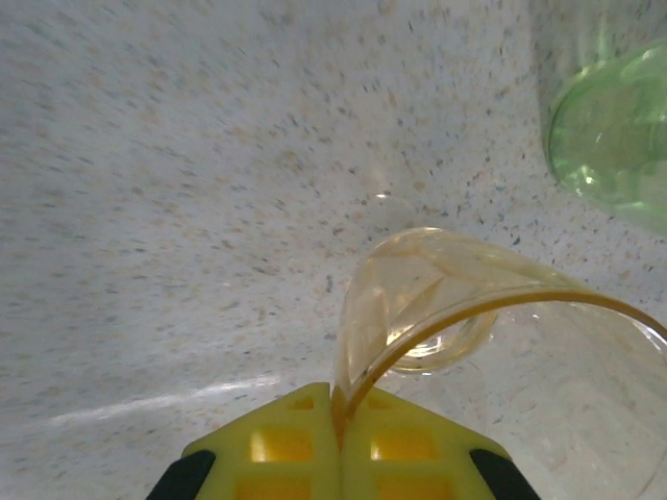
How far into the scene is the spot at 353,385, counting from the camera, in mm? 84 millimetres from the camera.
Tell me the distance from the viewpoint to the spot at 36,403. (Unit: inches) 7.2 inches.
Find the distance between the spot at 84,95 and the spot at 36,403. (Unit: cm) The distance is about 13.7 centimetres.
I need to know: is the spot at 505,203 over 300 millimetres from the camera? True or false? False
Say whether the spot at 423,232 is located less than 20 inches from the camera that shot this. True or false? True
